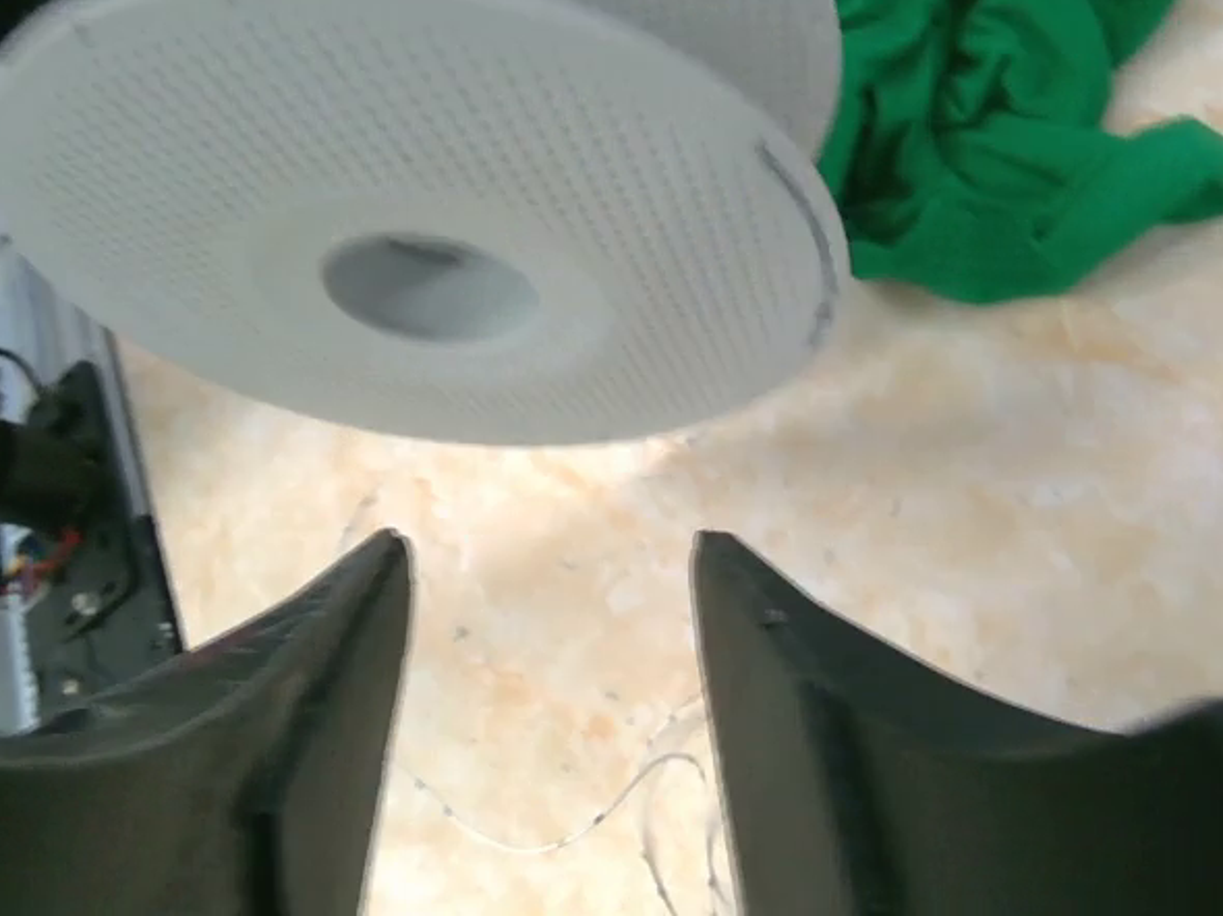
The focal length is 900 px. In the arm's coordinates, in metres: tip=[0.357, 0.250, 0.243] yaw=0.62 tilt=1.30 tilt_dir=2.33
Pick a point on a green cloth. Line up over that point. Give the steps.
Green cloth: at (991, 195)
Going straight down, the gripper lands at: (833, 688)
Error right in the picture ≈ 0.087 m
Error up in the picture ≈ 0.180 m
Picture right, in the arm's axes = (cos(yaw), sin(yaw)) = (cos(0.62), sin(0.62)) = (0.814, 0.581)
Picture up, in the arm's axes = (-sin(yaw), cos(yaw)) = (-0.581, 0.814)
Move = error right * picture right + error up * picture up = 0.087 * (0.814, 0.581) + 0.180 * (-0.581, 0.814) = (-0.034, 0.197) m
Target = tip + move = (0.357, 0.250) + (-0.034, 0.197) = (0.323, 0.447) m
Length of the move = sqrt((-0.034)^2 + 0.197^2) = 0.200 m
Lined up before the move (within 0.02 m)? 0.200 >= 0.02, so no
